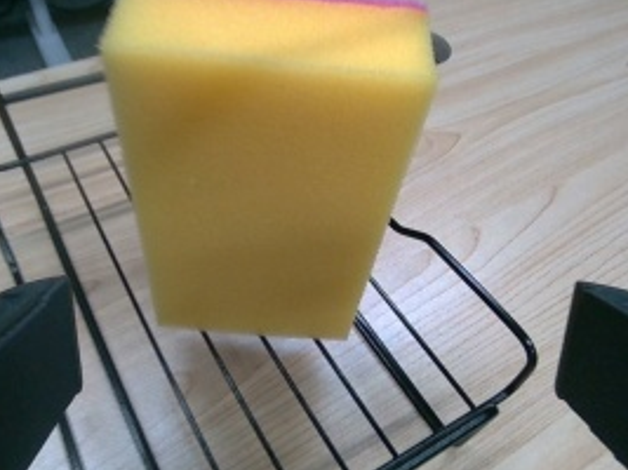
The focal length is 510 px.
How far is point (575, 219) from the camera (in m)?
0.276
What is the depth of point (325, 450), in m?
0.198
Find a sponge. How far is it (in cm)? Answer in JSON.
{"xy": [271, 81], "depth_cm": 10.5}
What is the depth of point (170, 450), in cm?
19.4
